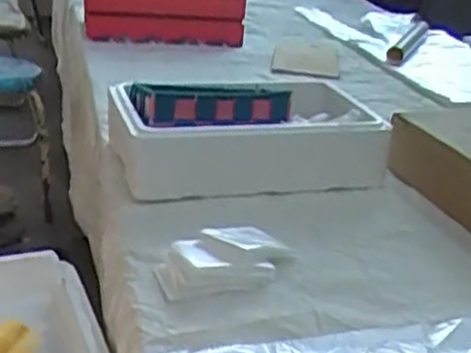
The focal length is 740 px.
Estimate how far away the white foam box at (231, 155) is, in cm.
96.4
